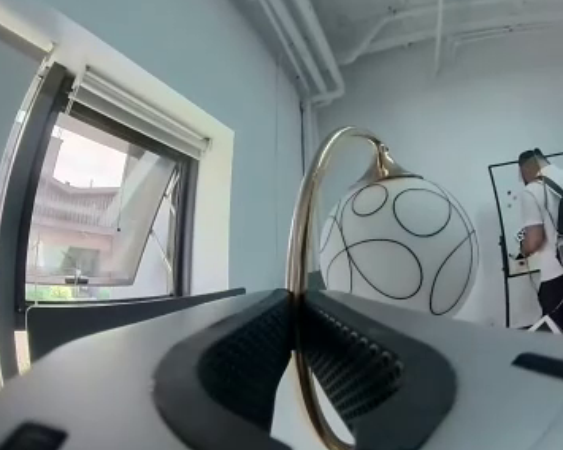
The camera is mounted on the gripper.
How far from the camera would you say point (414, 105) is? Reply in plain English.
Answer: I'd estimate 1.97 meters.
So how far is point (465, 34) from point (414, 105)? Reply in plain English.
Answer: 1.06 meters
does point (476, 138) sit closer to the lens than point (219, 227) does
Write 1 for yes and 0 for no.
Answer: 0
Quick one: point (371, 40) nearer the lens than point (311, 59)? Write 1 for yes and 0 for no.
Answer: 0
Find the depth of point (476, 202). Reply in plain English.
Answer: Roughly 1.74 meters.
